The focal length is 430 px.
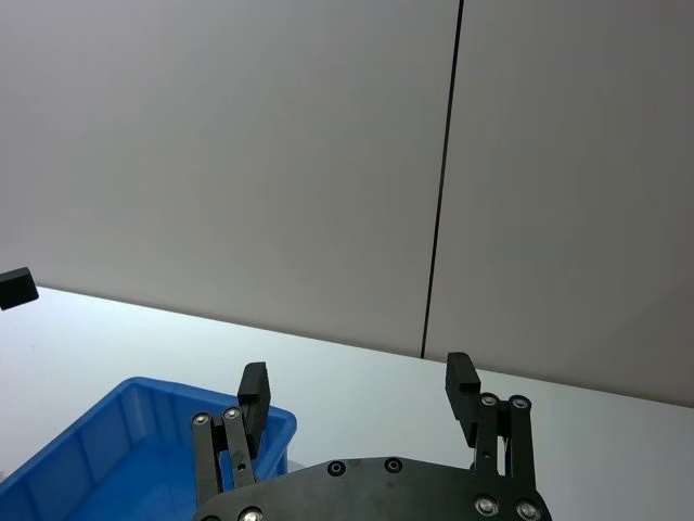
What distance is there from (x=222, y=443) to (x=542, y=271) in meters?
0.44

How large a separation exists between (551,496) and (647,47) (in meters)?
0.42

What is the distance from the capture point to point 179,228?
0.62 meters

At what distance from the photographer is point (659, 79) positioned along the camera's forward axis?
1.279ft

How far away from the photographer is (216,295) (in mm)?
647

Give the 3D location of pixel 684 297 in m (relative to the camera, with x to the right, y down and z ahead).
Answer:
(0.363, 0.039, 0.452)

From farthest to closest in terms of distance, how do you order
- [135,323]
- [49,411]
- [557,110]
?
[135,323]
[49,411]
[557,110]

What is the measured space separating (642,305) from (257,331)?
48.2 centimetres

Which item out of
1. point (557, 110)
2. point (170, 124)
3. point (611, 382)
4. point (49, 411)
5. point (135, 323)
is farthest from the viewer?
point (135, 323)

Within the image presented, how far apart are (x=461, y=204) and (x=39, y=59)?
598 millimetres

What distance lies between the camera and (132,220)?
642 mm

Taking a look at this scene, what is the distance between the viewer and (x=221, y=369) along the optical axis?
0.54 m

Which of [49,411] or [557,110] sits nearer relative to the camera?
[557,110]

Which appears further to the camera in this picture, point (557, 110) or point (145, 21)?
point (145, 21)

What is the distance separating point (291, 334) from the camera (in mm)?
631

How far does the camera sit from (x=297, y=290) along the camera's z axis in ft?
1.97

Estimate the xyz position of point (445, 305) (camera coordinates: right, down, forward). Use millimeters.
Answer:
(128, 56, 542)

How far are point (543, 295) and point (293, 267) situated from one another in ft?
1.05

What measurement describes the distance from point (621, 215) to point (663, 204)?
3.7cm

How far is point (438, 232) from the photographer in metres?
0.51

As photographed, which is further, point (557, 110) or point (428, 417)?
point (428, 417)

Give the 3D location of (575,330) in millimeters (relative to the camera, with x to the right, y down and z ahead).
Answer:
(273, 82, 502)

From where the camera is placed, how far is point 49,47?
1.869ft
